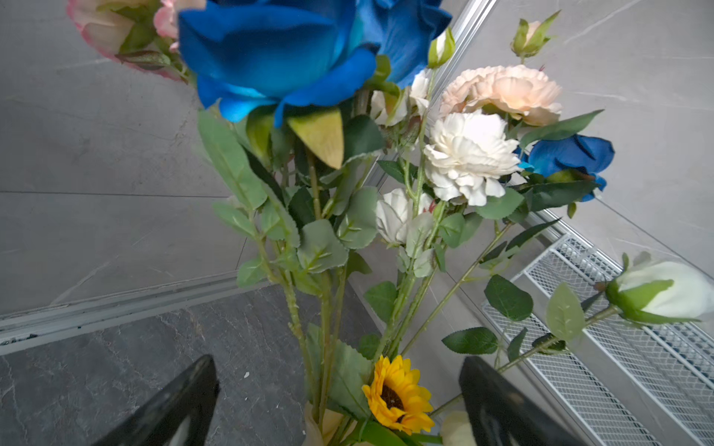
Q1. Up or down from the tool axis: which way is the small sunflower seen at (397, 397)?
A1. Down.

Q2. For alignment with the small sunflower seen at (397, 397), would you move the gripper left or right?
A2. right

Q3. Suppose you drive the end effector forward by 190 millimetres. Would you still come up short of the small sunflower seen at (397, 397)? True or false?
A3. False.

